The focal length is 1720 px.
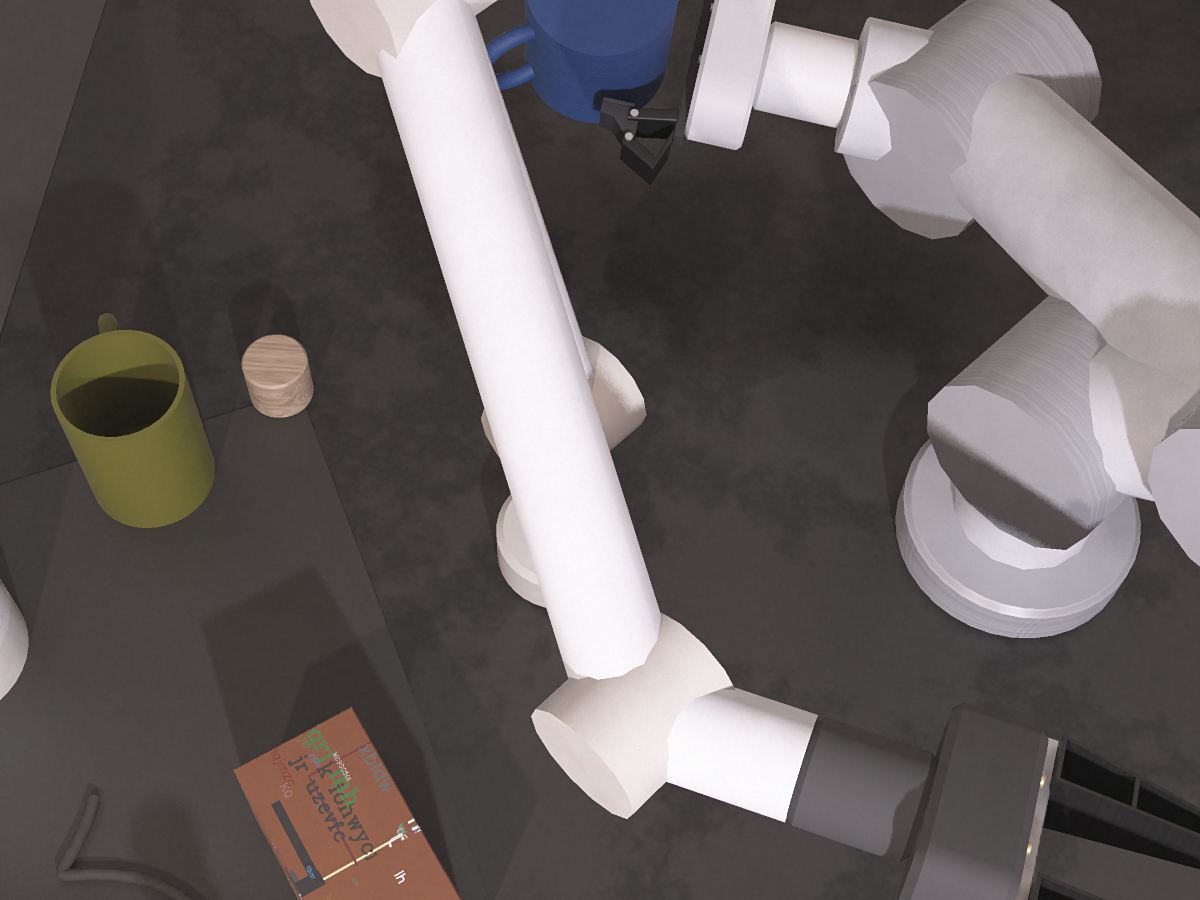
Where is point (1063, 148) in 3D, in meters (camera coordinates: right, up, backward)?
(0.244, 0.159, -0.907)

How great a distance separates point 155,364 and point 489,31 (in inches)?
15.12

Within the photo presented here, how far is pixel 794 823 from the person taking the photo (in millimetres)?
673

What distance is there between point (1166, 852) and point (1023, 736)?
7.3 centimetres

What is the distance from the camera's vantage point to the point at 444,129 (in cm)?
68.4

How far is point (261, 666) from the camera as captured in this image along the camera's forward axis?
3.188ft

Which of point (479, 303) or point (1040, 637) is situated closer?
point (479, 303)

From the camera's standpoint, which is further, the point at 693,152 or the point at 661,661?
the point at 693,152

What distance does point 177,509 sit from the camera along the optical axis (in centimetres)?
100.7

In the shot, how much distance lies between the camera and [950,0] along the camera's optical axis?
4.092 ft

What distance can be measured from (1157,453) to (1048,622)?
0.218 meters

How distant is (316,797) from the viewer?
0.854 metres

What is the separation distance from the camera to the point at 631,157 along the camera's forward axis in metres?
0.993

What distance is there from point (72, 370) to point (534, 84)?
12.68 inches

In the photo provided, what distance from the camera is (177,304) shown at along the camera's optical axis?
109.6 centimetres

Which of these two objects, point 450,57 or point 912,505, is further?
point 912,505

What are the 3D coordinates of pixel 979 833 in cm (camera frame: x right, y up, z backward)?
(14.1, -14.2, -63.8)
